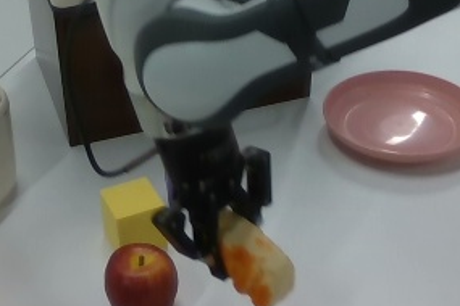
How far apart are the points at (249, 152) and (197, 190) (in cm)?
7.7
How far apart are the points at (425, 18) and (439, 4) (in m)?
0.014
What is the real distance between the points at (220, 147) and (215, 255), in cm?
12.5
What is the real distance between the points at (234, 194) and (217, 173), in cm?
5.3
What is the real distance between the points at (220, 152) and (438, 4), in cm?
30.3
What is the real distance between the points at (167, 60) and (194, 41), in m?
0.026
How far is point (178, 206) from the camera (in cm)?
92.7
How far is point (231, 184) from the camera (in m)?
0.939
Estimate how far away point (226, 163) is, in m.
0.906
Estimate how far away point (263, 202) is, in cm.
97.7
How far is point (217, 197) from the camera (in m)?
0.931
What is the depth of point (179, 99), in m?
0.735
